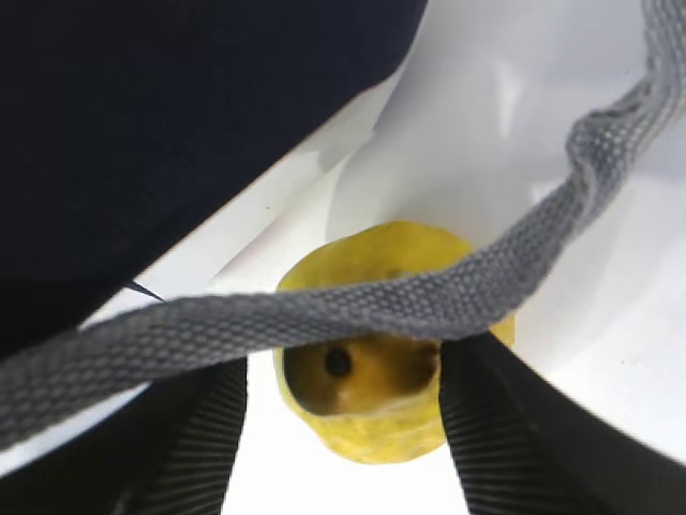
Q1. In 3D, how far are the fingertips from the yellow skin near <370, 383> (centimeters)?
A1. 1.0 cm

